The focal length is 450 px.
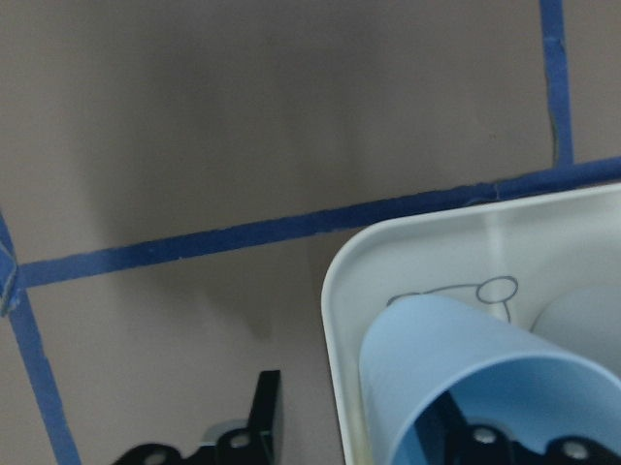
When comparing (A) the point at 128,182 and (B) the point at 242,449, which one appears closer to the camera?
(B) the point at 242,449

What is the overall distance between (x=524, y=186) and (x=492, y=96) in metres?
0.041

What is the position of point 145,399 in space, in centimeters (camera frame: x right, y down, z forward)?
(-7.3, 7.2, 19.4)

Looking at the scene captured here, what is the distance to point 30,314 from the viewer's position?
0.602 feet

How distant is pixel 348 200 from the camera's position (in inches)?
7.37

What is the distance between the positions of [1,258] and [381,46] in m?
0.173

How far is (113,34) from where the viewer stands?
0.168 m

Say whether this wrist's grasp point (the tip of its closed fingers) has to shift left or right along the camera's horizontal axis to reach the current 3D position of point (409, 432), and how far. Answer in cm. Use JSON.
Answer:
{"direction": "right", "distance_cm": 2.3}

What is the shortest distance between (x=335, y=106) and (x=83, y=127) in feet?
0.321

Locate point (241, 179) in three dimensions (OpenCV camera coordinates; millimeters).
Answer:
(-29, -22, 182)

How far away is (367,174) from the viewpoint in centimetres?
18.6

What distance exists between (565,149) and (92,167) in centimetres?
19.5

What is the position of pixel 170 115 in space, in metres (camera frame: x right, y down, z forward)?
(-0.056, -0.046, 0.175)

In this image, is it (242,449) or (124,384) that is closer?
(242,449)

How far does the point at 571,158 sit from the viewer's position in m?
0.194

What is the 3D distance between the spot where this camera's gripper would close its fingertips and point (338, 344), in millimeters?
34

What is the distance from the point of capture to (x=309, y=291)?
0.630ft

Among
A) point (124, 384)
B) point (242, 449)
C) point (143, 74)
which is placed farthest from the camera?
point (124, 384)

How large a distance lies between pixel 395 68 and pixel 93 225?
0.446ft

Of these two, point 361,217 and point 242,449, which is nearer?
point 242,449

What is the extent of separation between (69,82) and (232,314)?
11.0 cm

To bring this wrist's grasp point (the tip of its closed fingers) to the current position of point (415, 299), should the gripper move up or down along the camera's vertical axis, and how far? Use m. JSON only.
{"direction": "up", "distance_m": 0.030}

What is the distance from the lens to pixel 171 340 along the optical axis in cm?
19.1

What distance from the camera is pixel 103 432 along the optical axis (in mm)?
195

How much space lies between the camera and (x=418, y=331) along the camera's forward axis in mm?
164

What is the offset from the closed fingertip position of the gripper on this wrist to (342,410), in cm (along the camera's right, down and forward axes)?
(0.0, 1.9, 3.5)

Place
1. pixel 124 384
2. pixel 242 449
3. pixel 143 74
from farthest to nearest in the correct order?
1. pixel 124 384
2. pixel 143 74
3. pixel 242 449
